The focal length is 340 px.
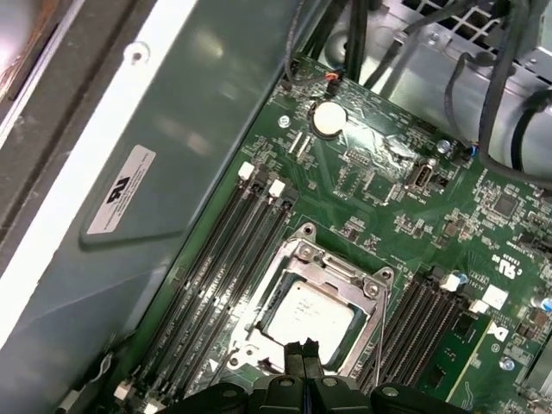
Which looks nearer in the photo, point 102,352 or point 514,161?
point 102,352

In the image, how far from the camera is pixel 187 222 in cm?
20.3

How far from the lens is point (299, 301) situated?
0.205 metres

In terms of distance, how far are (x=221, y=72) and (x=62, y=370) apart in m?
0.141

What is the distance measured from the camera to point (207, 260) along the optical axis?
213 mm

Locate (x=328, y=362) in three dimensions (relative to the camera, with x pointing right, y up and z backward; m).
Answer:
(0.033, -0.092, -0.207)

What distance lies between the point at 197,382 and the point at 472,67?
0.273 m

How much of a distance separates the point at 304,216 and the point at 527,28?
0.452ft

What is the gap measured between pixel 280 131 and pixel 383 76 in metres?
0.083

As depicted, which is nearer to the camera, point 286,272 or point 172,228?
point 172,228

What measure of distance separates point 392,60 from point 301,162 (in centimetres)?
9.7

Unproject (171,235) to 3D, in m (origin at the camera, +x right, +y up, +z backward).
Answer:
(-0.055, -0.013, -0.183)

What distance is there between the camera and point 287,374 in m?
0.114

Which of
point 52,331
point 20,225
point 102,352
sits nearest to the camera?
point 20,225

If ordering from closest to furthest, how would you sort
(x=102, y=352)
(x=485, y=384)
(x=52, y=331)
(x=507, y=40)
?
(x=52, y=331), (x=507, y=40), (x=102, y=352), (x=485, y=384)

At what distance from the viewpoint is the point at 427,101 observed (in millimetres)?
228

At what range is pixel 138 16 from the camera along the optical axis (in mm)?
66

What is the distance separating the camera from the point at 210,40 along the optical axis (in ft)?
0.357

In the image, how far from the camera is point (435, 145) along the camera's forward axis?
214mm

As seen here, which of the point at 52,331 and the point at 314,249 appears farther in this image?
the point at 314,249

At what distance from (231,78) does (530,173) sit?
0.679ft

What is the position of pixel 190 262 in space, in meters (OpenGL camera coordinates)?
(-0.053, -0.032, -0.216)

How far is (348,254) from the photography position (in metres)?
0.213
